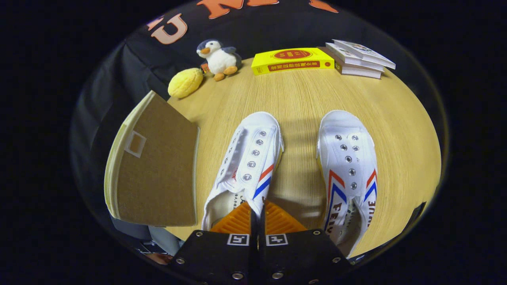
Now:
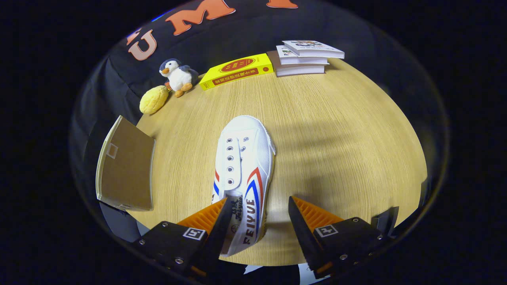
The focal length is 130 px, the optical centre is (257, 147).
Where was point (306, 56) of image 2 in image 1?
[367, 60]
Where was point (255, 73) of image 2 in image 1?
[317, 65]
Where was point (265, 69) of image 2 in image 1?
[327, 63]
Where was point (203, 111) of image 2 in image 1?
[265, 97]
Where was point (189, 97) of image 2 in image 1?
[234, 81]
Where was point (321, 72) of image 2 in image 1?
[378, 77]
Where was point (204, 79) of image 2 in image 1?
[255, 63]
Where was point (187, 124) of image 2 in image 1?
[245, 111]
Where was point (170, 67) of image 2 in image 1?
[211, 47]
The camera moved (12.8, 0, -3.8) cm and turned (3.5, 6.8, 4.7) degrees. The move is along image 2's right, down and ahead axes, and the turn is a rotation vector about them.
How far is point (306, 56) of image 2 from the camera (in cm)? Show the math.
In image 1: (367, 60)
Lens distortion: too large to triangulate
Estimated depth ≈ 26.0 cm
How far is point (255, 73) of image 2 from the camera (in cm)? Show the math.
In image 1: (317, 65)
Lens distortion: too large to triangulate
Estimated depth ≈ 36.1 cm
